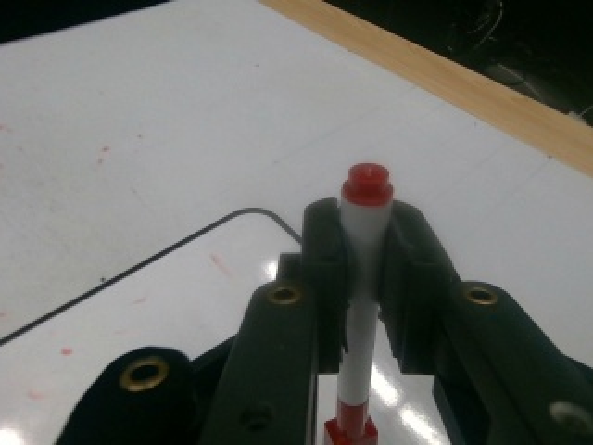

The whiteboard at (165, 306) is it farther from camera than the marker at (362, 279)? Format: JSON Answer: {"estimate": true}
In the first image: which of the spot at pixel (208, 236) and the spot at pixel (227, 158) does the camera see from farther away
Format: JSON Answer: {"estimate": "spot at pixel (227, 158)"}
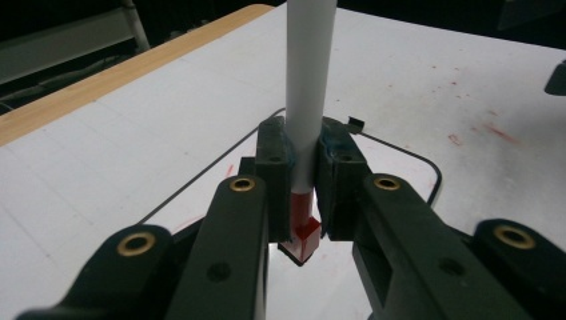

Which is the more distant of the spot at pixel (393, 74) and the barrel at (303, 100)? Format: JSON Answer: {"estimate": "spot at pixel (393, 74)"}
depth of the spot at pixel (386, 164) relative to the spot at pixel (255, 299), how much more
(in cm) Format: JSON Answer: {"estimate_cm": 19.2}
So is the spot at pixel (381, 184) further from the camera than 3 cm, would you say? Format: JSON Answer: {"estimate": true}
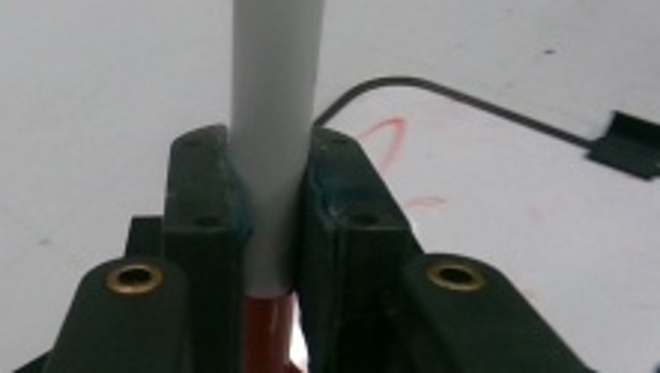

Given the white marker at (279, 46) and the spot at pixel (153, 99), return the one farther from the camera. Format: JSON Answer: {"estimate": "spot at pixel (153, 99)"}
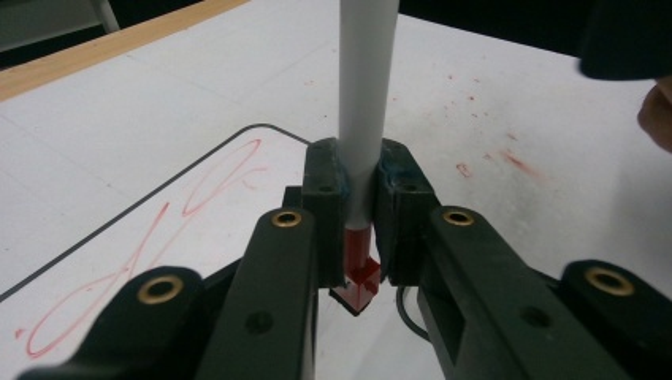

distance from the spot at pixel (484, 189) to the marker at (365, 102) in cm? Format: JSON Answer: {"estimate_cm": 18.3}
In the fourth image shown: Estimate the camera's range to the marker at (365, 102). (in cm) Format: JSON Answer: {"estimate_cm": 8.5}
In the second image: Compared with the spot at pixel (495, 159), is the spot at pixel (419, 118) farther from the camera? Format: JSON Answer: {"estimate": true}
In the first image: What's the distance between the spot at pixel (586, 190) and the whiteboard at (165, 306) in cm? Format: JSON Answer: {"estimate_cm": 26.4}
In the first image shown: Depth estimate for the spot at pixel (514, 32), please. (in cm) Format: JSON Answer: {"estimate_cm": 155.6}
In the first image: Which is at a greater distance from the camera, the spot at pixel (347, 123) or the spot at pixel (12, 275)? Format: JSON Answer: {"estimate": "spot at pixel (347, 123)"}
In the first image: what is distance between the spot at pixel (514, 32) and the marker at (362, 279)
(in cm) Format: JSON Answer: {"estimate_cm": 186.9}
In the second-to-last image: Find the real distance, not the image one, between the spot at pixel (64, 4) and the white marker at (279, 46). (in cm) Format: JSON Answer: {"estimate_cm": 19.9}
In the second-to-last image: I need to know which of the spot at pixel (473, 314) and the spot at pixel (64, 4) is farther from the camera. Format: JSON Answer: {"estimate": "spot at pixel (64, 4)"}
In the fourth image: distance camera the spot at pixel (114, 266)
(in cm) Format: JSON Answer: {"estimate_cm": 18.1}
